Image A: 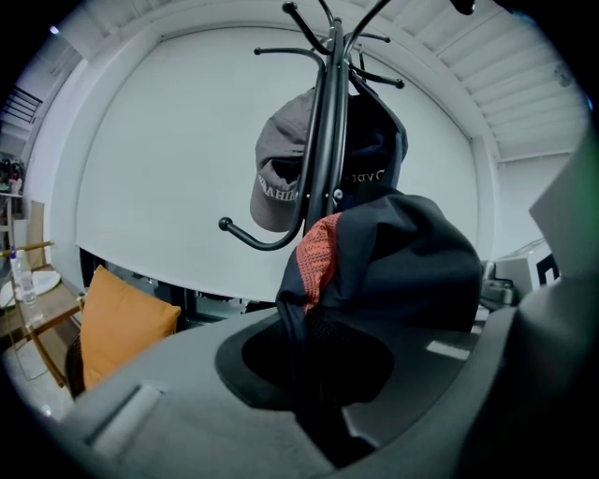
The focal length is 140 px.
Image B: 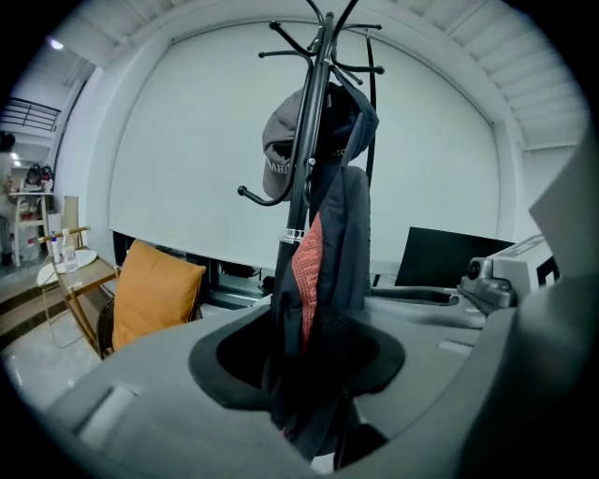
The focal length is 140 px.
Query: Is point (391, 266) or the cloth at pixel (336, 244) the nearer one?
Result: The cloth at pixel (336, 244)
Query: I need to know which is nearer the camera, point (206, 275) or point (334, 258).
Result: Point (334, 258)
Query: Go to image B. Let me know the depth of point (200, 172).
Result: 22.3in
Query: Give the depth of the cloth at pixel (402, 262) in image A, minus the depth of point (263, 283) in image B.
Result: -35.5in
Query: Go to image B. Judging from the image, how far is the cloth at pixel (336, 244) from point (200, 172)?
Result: 29.7in
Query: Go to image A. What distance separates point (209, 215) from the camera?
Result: 18.8in
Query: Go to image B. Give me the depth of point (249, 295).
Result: 35.2in
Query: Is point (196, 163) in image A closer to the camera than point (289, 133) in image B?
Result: No
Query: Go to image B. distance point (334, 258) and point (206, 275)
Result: 39.3in
